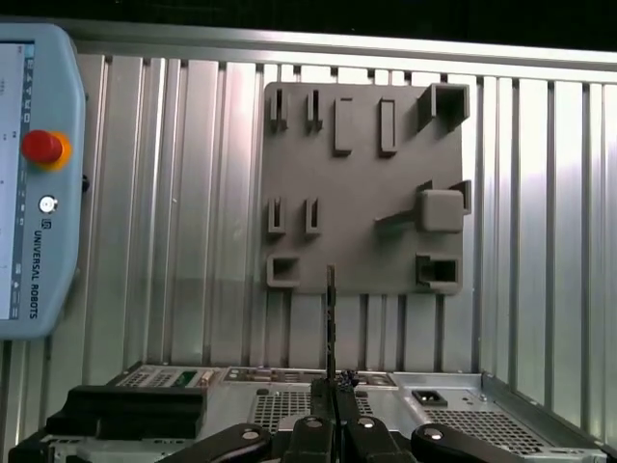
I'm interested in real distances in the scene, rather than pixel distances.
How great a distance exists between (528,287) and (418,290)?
4.77 inches

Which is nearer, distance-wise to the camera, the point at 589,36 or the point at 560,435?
the point at 560,435

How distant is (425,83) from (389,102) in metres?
0.05

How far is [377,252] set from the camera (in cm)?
39.1

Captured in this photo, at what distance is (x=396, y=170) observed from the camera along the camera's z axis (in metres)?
0.40

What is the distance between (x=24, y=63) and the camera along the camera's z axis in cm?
35.5

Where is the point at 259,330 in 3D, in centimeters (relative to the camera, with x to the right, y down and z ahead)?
(-4.8, 9.5, 38.9)

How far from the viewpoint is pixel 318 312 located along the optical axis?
1.286 ft

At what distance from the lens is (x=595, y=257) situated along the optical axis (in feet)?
1.33

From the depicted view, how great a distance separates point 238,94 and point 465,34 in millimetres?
1135

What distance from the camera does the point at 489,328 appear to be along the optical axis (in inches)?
15.69

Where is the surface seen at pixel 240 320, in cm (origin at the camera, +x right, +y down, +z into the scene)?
(-6.8, 8.5, 38.8)

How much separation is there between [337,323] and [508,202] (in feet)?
0.73

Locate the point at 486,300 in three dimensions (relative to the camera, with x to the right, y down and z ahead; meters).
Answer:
(0.188, 0.067, 0.400)

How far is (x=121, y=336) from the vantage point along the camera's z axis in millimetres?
382

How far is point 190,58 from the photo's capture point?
0.40m

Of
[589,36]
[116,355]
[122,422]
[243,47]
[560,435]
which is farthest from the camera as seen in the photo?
[589,36]

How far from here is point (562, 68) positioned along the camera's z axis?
16.48 inches

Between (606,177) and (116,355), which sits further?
(606,177)

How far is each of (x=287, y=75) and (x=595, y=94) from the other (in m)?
0.34

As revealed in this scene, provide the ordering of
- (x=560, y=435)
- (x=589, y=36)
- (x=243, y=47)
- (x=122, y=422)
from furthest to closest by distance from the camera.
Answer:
(x=589, y=36) > (x=243, y=47) > (x=560, y=435) > (x=122, y=422)

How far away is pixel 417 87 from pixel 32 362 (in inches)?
19.01

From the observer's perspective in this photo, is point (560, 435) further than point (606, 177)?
No
